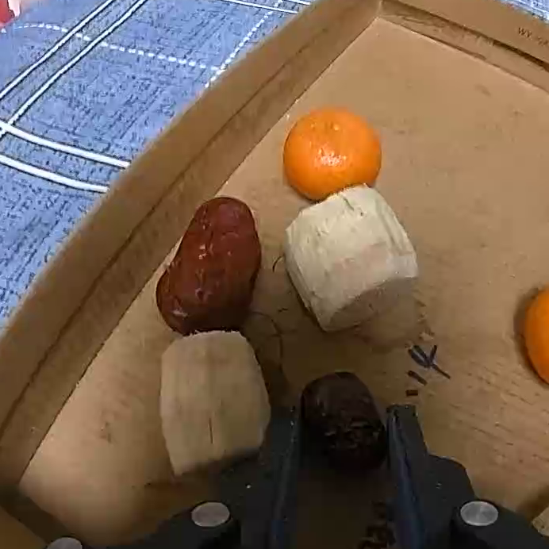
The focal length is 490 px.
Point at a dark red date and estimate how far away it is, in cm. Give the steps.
Pixel: (345, 418)
Endpoints: (334, 372), (350, 475)
Size in the image = √((350 - 334)² + (475 - 372)²) = 104 px
True size ≈ 2.7 cm
Depth = focal length · true size / size in the image = 490 · 2.7 / 104 = 12.7 cm
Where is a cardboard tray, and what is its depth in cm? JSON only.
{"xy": [474, 12], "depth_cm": 22.7}
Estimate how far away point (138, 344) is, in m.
0.134
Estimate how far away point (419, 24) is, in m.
0.246
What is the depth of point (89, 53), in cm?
19.4
